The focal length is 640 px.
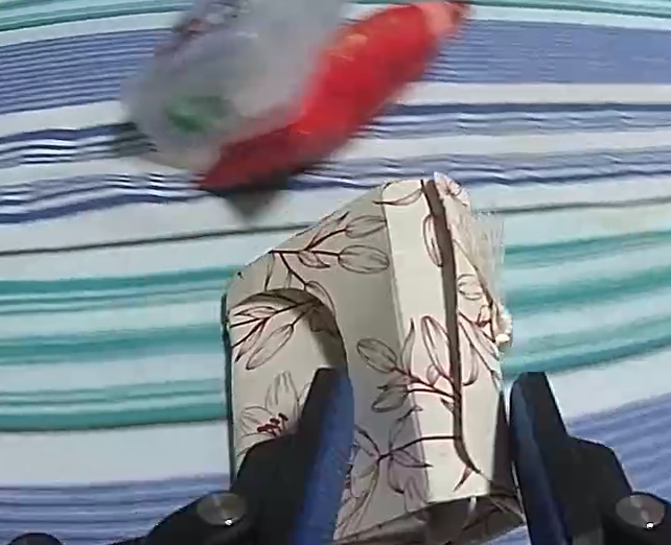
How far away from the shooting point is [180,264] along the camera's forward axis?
189 millimetres

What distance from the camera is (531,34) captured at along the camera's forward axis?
0.28m

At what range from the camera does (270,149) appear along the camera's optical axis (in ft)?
0.64

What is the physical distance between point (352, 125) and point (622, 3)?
20.7 cm

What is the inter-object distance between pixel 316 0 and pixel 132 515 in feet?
0.56

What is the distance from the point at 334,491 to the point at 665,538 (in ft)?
0.17

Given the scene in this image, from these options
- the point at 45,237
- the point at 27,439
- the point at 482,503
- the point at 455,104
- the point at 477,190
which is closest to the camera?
the point at 482,503

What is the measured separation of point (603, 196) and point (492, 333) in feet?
0.38

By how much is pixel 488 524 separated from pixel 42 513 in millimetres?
107

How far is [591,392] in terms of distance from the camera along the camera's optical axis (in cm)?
16.7

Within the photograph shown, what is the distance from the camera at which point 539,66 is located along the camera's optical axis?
0.26m

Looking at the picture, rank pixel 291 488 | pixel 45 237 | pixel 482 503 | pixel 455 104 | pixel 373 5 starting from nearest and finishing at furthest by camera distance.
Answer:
pixel 291 488, pixel 482 503, pixel 45 237, pixel 455 104, pixel 373 5

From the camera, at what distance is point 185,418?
15.9cm

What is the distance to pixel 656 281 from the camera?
0.628ft

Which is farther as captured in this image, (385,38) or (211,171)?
(385,38)

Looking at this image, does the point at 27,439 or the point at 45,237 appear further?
the point at 45,237

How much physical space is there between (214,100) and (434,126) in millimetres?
90

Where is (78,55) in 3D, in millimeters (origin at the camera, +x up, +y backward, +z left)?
(90, -251, 114)

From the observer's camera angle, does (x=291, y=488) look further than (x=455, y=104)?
No

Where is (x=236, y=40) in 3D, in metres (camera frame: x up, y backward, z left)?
(0.067, -0.177, 0.030)

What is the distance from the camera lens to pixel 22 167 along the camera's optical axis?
0.21m

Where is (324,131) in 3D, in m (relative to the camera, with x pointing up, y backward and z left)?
(0.045, -0.202, 0.004)

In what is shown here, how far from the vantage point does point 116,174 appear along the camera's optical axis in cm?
20.9
